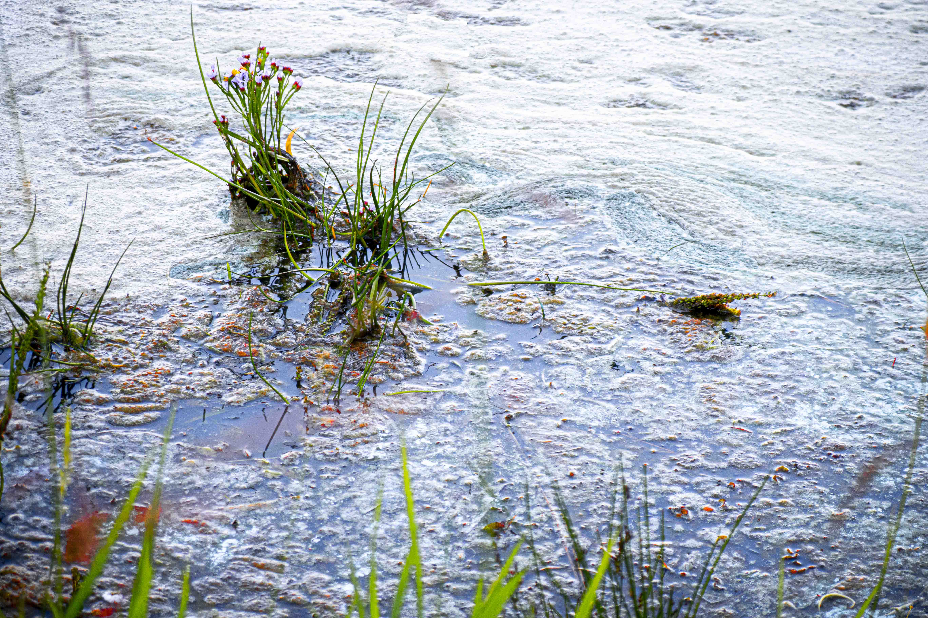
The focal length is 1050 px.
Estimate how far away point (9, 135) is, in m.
1.842
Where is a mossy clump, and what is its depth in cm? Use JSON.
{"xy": [715, 304], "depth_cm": 151.9}
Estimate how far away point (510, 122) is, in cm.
204.4
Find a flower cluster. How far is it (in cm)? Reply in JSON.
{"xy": [257, 77], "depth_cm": 160.6}
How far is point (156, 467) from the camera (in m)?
1.241
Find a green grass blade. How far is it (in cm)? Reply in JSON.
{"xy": [557, 282], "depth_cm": 148.8}
